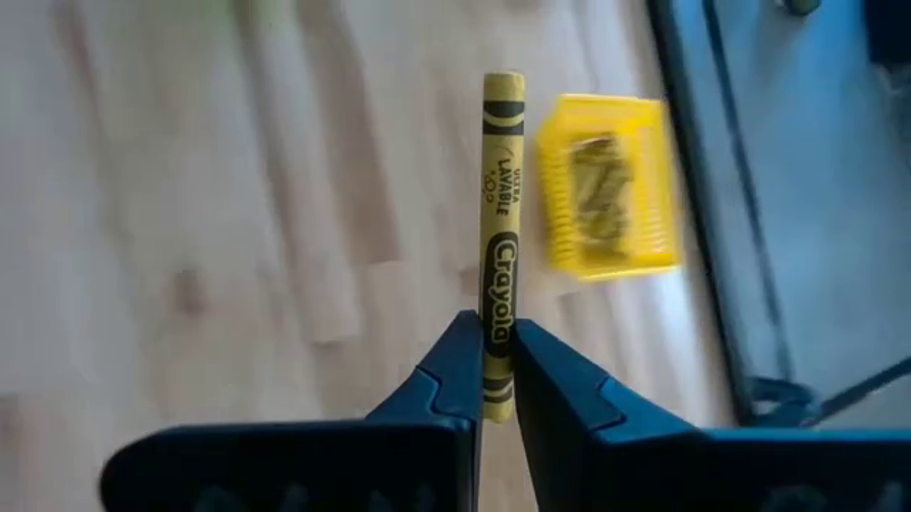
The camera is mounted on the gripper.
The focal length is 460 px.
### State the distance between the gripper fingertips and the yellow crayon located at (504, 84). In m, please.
About 0.056 meters

